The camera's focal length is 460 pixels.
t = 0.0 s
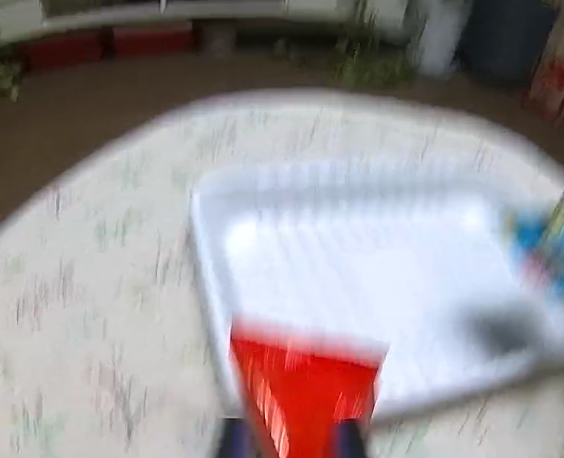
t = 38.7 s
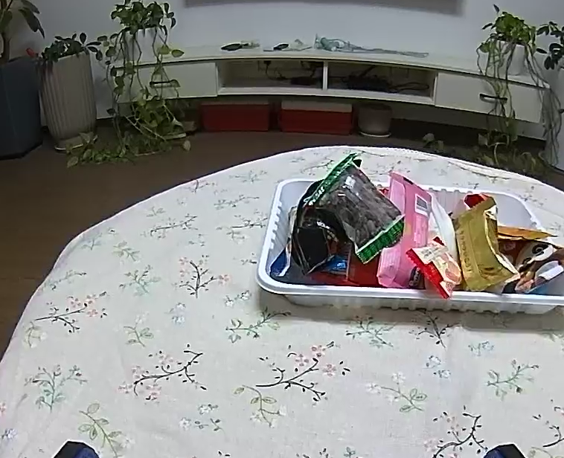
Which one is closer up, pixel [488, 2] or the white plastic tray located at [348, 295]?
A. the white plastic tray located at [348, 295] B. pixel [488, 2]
A
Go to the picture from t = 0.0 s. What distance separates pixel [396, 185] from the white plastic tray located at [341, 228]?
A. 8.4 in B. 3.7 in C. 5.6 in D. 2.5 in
D
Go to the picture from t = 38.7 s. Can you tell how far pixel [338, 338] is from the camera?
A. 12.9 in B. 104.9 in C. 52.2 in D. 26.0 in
A
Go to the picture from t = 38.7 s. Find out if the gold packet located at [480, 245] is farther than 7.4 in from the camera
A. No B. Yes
B
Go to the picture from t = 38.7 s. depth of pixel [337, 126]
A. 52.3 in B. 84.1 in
B
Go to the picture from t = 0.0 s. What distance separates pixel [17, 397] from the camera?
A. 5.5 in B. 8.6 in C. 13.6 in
B
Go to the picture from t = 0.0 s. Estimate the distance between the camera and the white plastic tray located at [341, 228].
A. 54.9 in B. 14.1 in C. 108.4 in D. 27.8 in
B
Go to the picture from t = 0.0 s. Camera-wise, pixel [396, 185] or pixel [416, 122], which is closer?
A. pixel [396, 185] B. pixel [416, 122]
A
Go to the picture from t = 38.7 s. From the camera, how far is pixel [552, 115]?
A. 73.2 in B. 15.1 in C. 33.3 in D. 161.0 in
A
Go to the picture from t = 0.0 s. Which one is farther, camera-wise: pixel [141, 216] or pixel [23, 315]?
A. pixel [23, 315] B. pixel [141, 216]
B
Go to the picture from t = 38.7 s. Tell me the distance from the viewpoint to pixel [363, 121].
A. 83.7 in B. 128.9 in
A
